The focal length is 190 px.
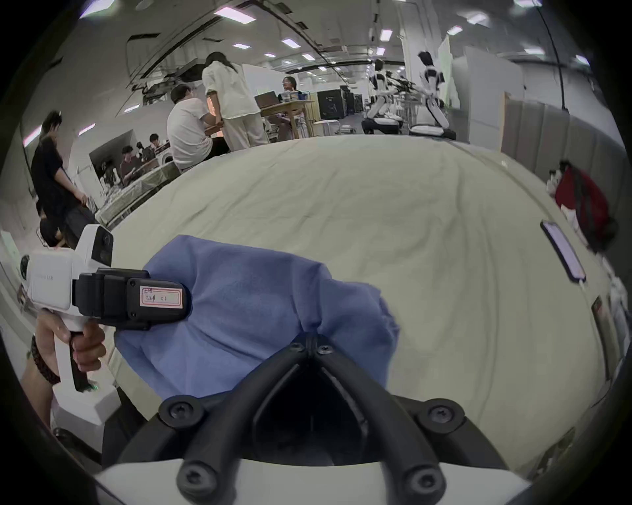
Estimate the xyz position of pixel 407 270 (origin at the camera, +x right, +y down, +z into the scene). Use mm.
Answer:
(101, 19, 191)

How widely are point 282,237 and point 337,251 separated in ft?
0.275

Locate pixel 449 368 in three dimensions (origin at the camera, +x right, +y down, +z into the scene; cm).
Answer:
(11.0, 9.6, 10.9)

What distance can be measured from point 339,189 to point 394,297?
25.1 centimetres

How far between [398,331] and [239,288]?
5.53 inches

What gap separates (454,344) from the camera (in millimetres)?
123

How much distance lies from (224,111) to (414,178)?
1.519m

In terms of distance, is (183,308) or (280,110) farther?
(280,110)

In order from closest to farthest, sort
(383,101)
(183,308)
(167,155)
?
(183,308) < (167,155) < (383,101)

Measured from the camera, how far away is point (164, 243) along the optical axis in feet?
1.063

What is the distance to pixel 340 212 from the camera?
11.40 inches

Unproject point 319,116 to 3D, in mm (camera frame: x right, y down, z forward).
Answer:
(124, -5115, 5821)

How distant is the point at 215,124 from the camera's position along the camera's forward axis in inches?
56.51

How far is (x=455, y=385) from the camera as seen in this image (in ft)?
0.319

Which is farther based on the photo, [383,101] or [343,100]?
[343,100]

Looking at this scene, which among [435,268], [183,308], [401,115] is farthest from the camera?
[401,115]

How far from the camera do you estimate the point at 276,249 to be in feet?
0.810

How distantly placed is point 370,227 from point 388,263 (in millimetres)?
71

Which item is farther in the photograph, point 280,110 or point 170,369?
point 280,110

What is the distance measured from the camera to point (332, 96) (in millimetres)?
5241

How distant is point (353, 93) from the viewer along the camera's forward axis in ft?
16.517

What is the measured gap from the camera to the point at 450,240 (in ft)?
0.693

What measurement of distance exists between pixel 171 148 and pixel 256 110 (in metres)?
0.843
